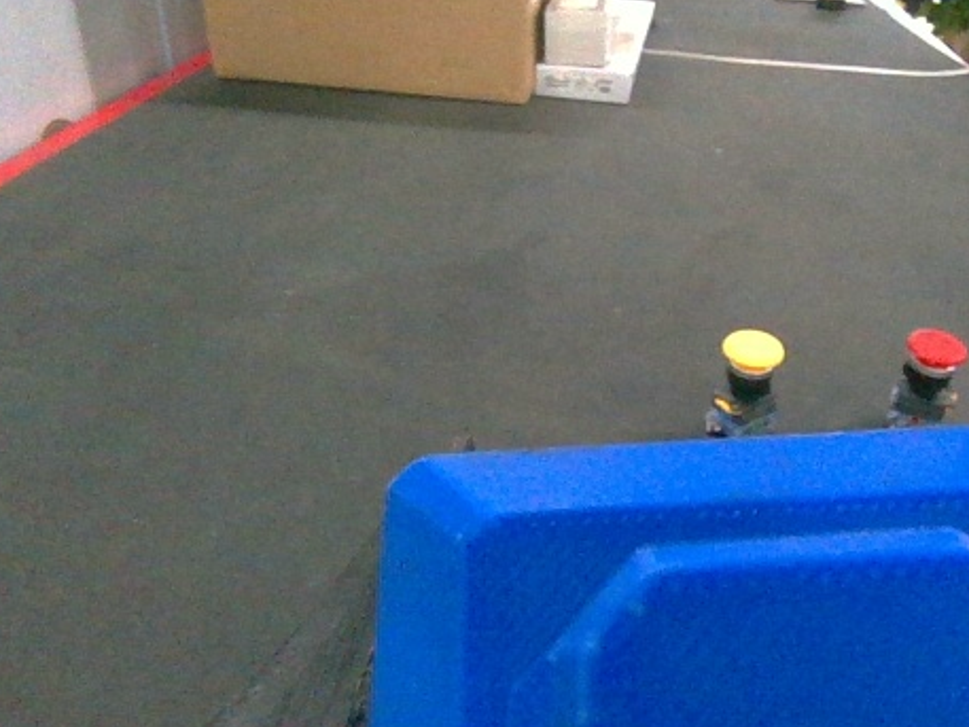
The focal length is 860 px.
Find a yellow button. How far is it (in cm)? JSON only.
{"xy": [755, 355], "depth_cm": 55.8}
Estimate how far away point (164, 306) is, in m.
0.72
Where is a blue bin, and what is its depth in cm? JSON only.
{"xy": [830, 609], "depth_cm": 6.1}
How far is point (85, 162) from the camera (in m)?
0.97
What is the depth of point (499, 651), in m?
0.06
